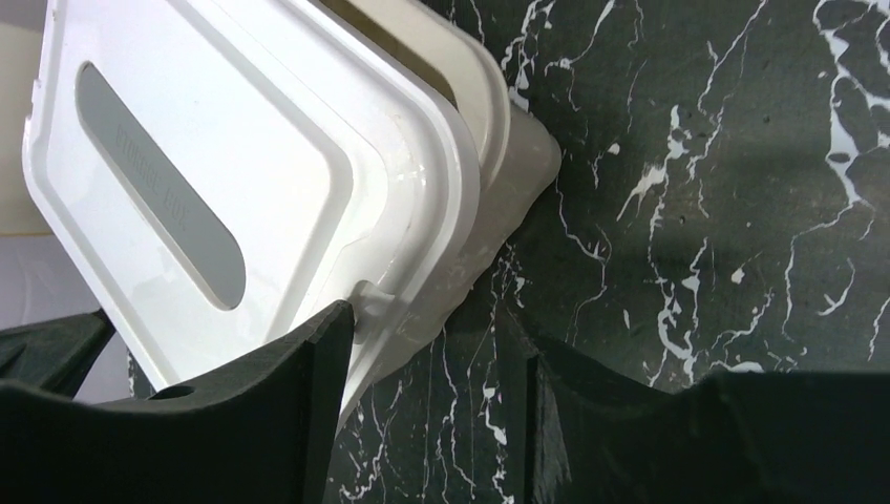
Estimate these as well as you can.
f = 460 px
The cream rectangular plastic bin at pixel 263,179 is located seven centimetres from the end effector's fingertips.
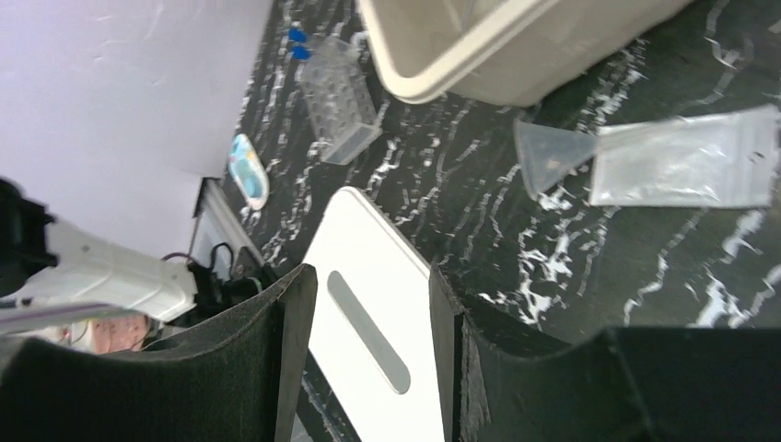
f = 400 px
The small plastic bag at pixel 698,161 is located twenty-three centimetres from the end effector's fingertips.
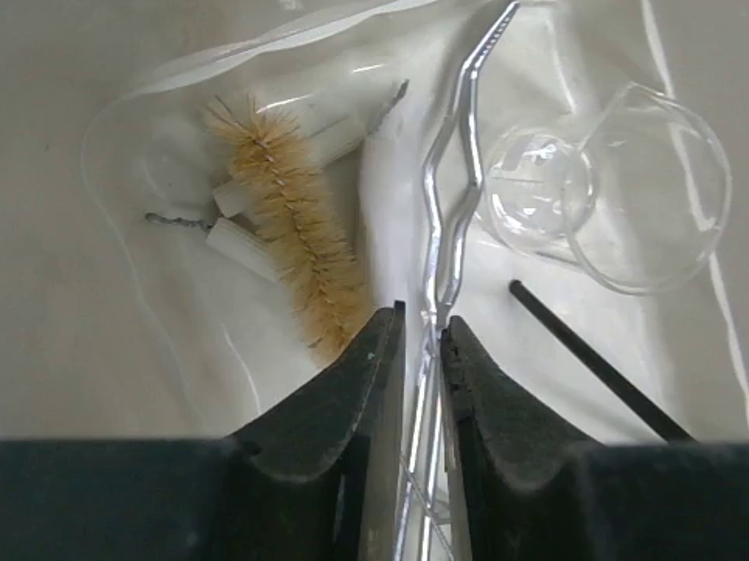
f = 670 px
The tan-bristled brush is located ten centimetres from the end effector's fingertips.
